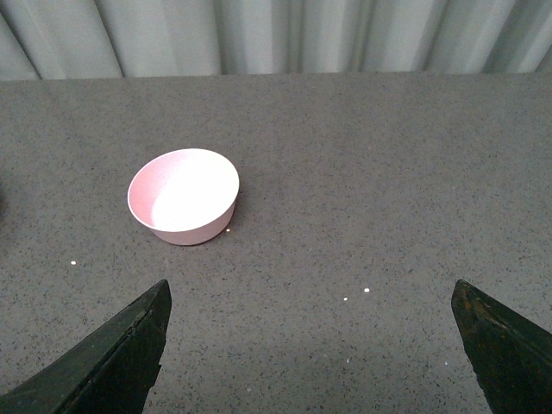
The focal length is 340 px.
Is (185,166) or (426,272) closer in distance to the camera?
(426,272)

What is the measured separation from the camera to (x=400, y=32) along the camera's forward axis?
0.594 meters

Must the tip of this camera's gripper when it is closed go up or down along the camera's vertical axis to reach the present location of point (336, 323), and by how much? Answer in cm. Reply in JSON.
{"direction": "down", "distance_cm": 8.4}

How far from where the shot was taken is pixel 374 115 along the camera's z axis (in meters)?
0.536

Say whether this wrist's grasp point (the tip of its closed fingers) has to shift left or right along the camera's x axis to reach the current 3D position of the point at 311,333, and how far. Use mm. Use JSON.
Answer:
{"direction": "right", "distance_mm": 25}

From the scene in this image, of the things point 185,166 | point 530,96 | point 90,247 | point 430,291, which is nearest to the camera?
point 430,291

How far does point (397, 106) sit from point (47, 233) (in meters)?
0.523

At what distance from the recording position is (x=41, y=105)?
0.551m

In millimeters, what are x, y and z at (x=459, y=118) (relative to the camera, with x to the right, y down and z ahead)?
(285, -145, 533)

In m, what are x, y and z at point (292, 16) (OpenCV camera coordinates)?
(0.027, -0.330, 0.578)

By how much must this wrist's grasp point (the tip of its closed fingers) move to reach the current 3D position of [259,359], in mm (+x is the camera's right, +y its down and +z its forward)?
(-23, 109, 204)

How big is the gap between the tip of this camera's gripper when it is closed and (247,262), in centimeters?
27.2

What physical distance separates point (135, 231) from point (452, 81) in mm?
575

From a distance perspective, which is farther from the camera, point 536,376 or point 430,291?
point 430,291

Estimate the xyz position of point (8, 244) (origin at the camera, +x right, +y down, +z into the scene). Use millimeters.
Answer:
(-301, 37, 381)

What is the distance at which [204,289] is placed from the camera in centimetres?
34.8

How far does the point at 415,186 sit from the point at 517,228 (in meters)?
0.123

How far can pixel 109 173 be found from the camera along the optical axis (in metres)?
0.452

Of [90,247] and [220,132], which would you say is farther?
[220,132]

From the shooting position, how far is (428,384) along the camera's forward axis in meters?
0.291

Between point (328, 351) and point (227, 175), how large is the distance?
219mm

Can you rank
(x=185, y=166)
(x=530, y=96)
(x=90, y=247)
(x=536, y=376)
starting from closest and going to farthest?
1. (x=536, y=376)
2. (x=90, y=247)
3. (x=185, y=166)
4. (x=530, y=96)

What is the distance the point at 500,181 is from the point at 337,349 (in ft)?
1.048

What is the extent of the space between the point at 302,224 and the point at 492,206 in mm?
236

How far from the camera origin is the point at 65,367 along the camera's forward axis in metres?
0.065

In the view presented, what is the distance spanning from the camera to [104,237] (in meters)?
0.387

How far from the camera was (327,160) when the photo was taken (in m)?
0.468
